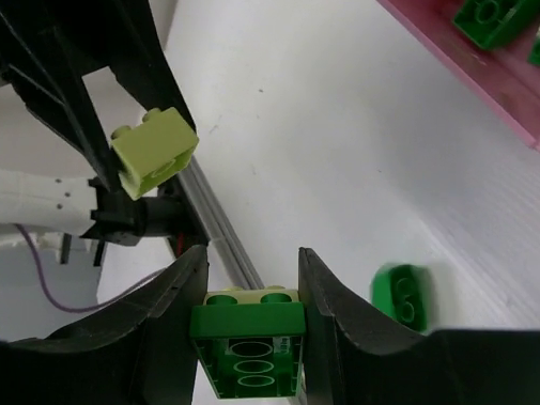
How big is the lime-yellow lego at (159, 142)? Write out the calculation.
True span ≈ 3.2 cm
Endpoints: (123, 166), (187, 125)
Apparent span = √((187 - 123)² + (166 - 125)²) = 76 px
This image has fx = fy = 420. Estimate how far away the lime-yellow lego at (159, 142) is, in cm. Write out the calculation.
Depth = focal length · true span / apparent span = 420 · 3.2 / 76 = 17.7 cm
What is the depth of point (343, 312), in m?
0.087
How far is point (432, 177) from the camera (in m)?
0.296
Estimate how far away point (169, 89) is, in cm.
18.7
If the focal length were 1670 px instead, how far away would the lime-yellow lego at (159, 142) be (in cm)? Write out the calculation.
Depth = focal length · true span / apparent span = 1670 · 3.2 / 76 = 70.3 cm
